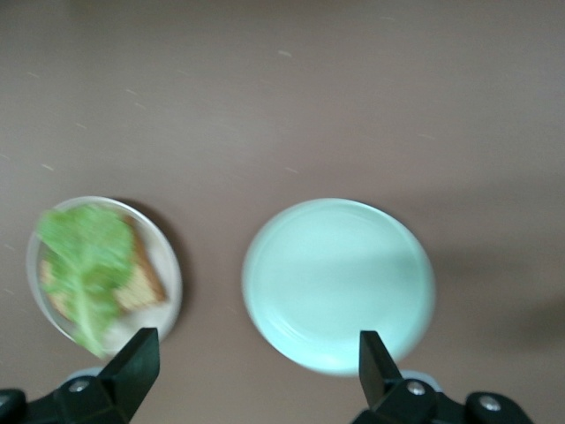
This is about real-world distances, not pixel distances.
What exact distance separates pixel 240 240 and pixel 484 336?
0.975ft

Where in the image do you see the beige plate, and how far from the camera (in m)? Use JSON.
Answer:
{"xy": [163, 265], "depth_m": 0.415}

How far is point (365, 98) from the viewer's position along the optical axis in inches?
14.24

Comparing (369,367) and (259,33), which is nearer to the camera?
(369,367)

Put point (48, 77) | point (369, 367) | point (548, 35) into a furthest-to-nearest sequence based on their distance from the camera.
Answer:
1. point (48, 77)
2. point (548, 35)
3. point (369, 367)

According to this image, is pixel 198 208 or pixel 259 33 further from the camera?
pixel 198 208

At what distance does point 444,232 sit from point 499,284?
0.08 metres

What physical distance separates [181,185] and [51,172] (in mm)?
178

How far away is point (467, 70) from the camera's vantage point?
34.2 centimetres

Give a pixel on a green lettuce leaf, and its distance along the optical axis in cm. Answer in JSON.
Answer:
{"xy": [84, 256], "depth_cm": 39.6}

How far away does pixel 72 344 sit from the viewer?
469 mm

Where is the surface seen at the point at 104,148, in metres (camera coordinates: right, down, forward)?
(-0.222, -0.080, 0.418)

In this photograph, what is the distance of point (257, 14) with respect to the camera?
36.7 cm

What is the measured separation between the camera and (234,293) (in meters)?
0.42

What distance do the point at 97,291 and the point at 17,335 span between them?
196mm

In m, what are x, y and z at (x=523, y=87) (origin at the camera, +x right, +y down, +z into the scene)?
(0.237, -0.125, 0.337)

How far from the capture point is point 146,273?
1.353 ft

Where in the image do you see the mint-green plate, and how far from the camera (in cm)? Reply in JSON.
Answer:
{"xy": [341, 283], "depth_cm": 39.2}

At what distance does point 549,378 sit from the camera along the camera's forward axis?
1.231 feet

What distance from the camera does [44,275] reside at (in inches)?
16.22
